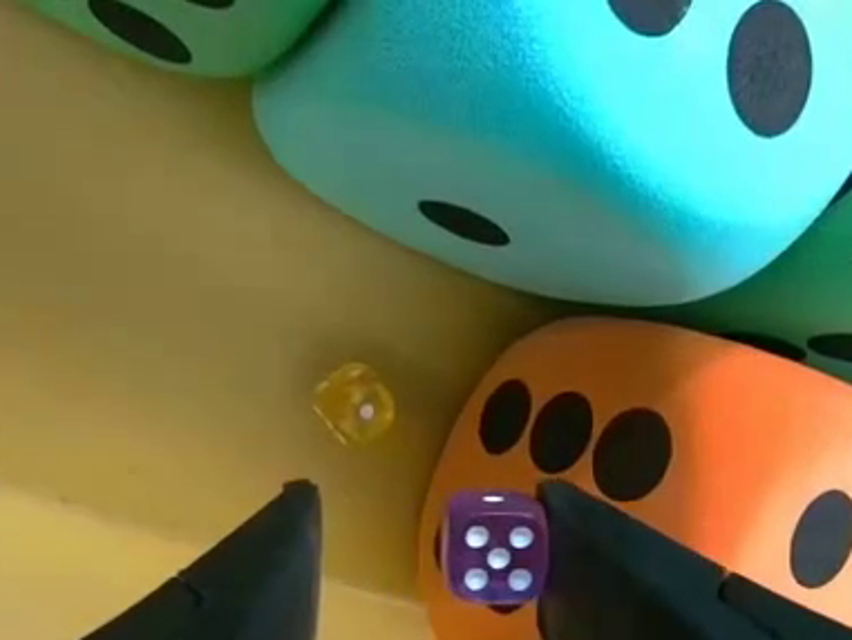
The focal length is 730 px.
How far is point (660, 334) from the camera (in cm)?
13.7
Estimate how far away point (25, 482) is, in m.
0.145
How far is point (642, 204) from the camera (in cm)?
9.9
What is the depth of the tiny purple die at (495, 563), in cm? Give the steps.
True size ≈ 1.6 cm
Opposite edges: (495, 491), (495, 603)
Apparent size = 603 - 491 = 112 px
Depth = focal length × true size / apparent size = 730 × 1.6 / 112 = 10.4 cm
